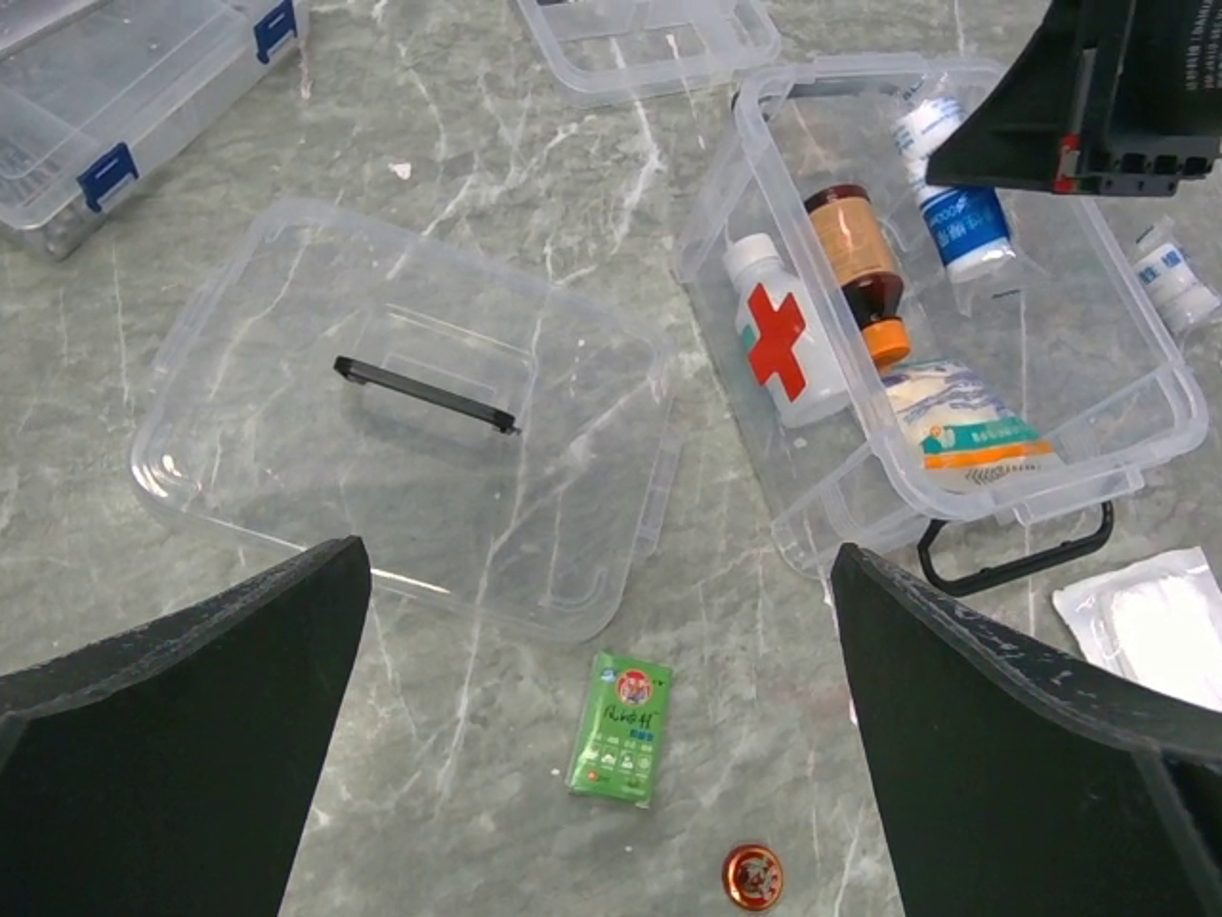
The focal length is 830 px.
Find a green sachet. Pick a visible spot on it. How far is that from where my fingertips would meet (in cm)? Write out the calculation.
Where the fingertips would meet: at (597, 561), depth ≈ 14.9 cm
Green sachet: at (625, 707), depth ≈ 35.0 cm
Ahead = object depth − fingertip depth = 35.0 − 14.9 = 20.1 cm
Right of the fingertips ≈ 0.3 cm
Down from the fingertips ≈ 8.6 cm
Distance = √(ahead² + right² + down²) = √(20.1² + 0.3² + 8.6²) = 21.9 cm
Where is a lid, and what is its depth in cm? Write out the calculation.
Position in the image: (293, 457)
Edge pixels: (168, 336), (664, 496)
Span in the image = √((664 − 168)² + (496 − 336)²) = 521 px
Real span ≈ 24.4 cm
Distance from the camera = focal length × real span ÷ span in the image = 830 × 24.4 ÷ 521 = 38.9 cm
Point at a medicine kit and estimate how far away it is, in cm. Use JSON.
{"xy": [1047, 363], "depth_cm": 46.7}
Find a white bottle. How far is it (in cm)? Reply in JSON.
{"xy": [787, 342], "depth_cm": 37.3}
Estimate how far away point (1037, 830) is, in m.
0.076
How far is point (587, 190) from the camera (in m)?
0.468
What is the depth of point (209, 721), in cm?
9.5
